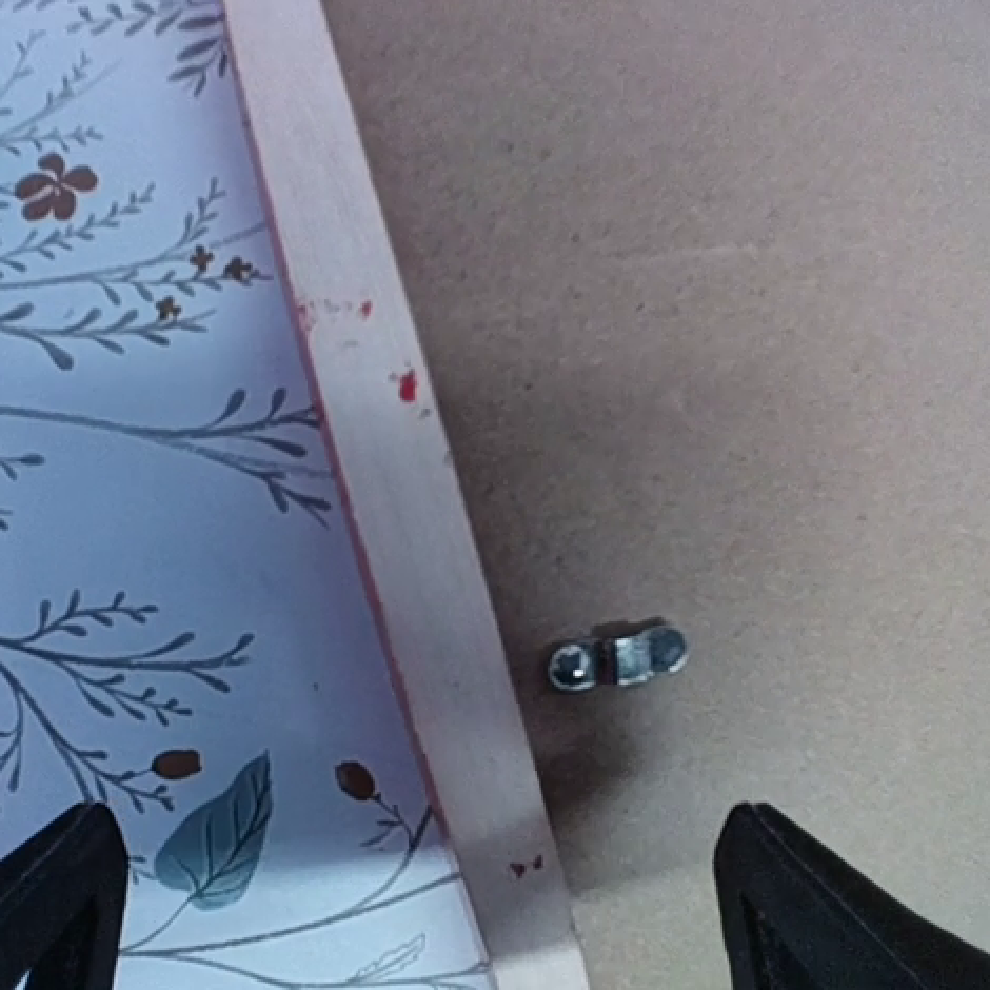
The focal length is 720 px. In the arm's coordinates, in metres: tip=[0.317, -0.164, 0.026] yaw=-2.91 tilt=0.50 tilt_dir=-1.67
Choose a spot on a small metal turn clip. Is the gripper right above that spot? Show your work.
Small metal turn clip: at (616, 658)
Spot straight below the gripper: (398, 792)
Offset right in the image ≈ 0.036 m
Offset up in the image ≈ 0.024 m
Image right, in the arm's axes = (cos(yaw), sin(yaw)) = (cos(-2.91), sin(-2.91)) = (-0.973, -0.230)
Image up, in the arm's axes = (-sin(yaw), cos(yaw)) = (0.230, -0.973)
Move = offset right · image right + offset up · image up = 0.036 · (-0.973, -0.230) + 0.024 · (0.230, -0.973) = (-0.030, -0.032) m
Goal = tip + move = (0.317, -0.164) + (-0.030, -0.032) = (0.287, -0.196) m
Distance to move = √((-0.030)² + (-0.032)²) = 0.044 m
Lined up (within 0.02 m)? 0.044 ≥ 0.02, so no
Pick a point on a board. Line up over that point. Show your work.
Board: at (763, 375)
Spot straight below the gripper: (398, 792)
Offset right in the image ≈ 0.071 m
Offset up in the image ≈ 0.075 m
Image right, in the arm's axes = (cos(yaw), sin(yaw)) = (cos(-2.91), sin(-2.91)) = (-0.973, -0.230)
Image up, in the arm's axes = (-sin(yaw), cos(yaw)) = (0.230, -0.973)
Move = offset right · image right + offset up · image up = 0.071 · (-0.973, -0.230) + 0.075 · (0.230, -0.973) = (-0.052, -0.089) m
Goal = tip + move = (0.317, -0.164) + (-0.052, -0.089) = (0.265, -0.253) m
Distance to move = √((-0.052)² + (-0.089)²) = 0.103 m
Lined up before moving (within 0.02 m)? 0.103 ≥ 0.02, so no
